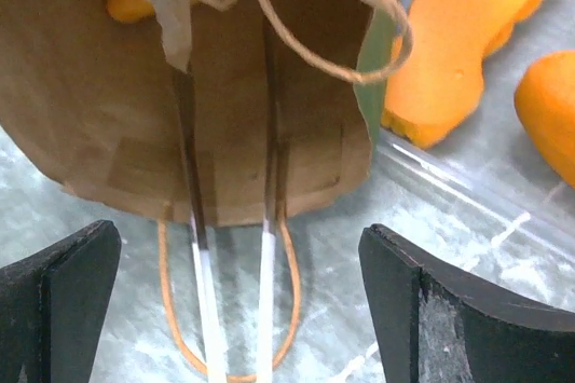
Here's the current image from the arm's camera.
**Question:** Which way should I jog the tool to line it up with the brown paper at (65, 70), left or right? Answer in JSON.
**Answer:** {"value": "left"}

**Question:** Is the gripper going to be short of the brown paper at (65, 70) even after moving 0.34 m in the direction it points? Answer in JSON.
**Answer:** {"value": false}

